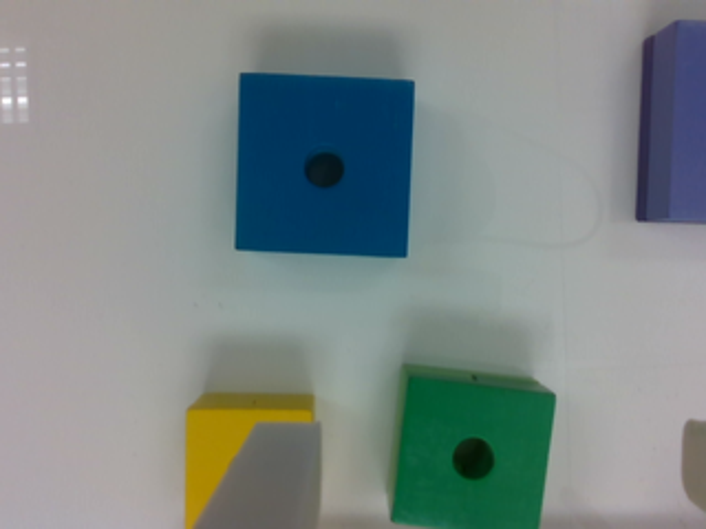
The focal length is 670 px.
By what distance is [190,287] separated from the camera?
0.954ft

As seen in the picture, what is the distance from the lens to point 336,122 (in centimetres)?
26.3

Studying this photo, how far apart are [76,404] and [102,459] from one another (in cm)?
2.6

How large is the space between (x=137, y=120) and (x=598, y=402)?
23.2cm

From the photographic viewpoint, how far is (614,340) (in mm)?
296

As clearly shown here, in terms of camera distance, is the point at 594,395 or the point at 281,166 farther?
the point at 594,395

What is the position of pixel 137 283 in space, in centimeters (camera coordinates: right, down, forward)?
(-9.3, 0.9, 29.0)

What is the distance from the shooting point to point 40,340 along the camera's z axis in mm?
290

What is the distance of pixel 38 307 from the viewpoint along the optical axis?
0.949 ft

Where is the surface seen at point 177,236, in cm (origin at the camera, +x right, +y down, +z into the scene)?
(-7.6, -1.1, 29.0)

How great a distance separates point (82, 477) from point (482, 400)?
0.566 feet

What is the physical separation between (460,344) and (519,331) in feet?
0.09

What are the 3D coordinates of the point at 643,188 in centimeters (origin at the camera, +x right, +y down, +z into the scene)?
(12.2, -3.2, 28.9)

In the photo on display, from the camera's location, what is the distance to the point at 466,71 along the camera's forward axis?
290 mm

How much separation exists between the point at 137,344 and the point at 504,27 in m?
0.21

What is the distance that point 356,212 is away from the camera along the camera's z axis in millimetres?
264

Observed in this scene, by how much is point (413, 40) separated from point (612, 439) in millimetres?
193

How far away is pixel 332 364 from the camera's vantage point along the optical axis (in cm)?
29.3

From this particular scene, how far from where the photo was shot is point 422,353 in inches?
11.58

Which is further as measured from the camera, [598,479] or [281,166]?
[598,479]
